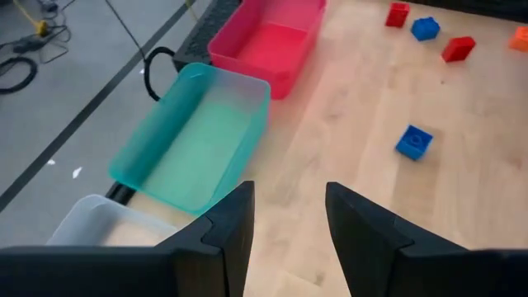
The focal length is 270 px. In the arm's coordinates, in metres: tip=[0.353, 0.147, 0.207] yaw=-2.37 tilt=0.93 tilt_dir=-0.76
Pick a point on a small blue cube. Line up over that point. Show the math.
Small blue cube: pixel (415, 141)
Going straight down, the gripper lands at: (285, 276)
Error right in the image ≈ 0.171 m
Error up in the image ≈ 0.153 m
Image right, in the arm's axes = (cos(yaw), sin(yaw)) = (cos(-2.37), sin(-2.37)) = (-0.717, -0.697)
Image up, in the arm's axes = (-sin(yaw), cos(yaw)) = (0.697, -0.717)
Move = error right * image right + error up * image up = 0.171 * (-0.717, -0.697) + 0.153 * (0.697, -0.717) = (-0.016, -0.229) m
New position = tip + move = (0.353, 0.147) + (-0.016, -0.229) = (0.337, -0.082) m
Length of the move = sqrt((-0.016)^2 + (-0.229)^2) = 0.230 m
Lined up before the move (within 0.02 m)? 0.230 >= 0.02, so no
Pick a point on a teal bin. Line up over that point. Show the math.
Teal bin: pixel (182, 159)
Going straight down, the gripper lands at: (285, 276)
Error right in the image ≈ -0.134 m
Error up in the image ≈ 0.145 m
Image right, in the arm's axes = (cos(yaw), sin(yaw)) = (cos(-2.37), sin(-2.37)) = (-0.717, -0.697)
Image up, in the arm's axes = (-sin(yaw), cos(yaw)) = (0.697, -0.717)
Move = error right * image right + error up * image up = -0.134 * (-0.717, -0.697) + 0.145 * (0.697, -0.717) = (0.197, -0.011) m
New position = tip + move = (0.353, 0.147) + (0.197, -0.011) = (0.550, 0.136) m
Length of the move = sqrt(0.197^2 + (-0.011)^2) = 0.197 m
Lined up before the move (within 0.02 m)? 0.197 >= 0.02, so no
